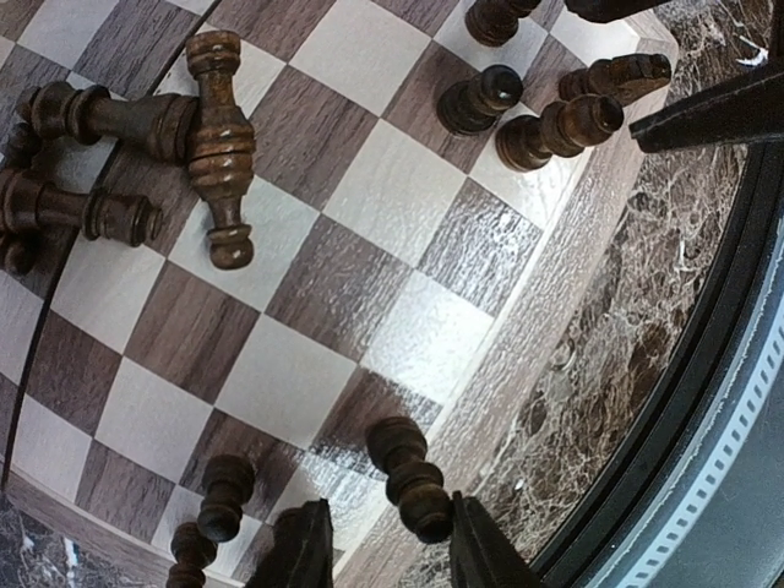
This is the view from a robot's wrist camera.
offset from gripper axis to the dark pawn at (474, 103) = 2 cm to the right and 9 cm up
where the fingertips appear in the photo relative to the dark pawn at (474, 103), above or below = below
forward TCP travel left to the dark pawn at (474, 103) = 4 cm
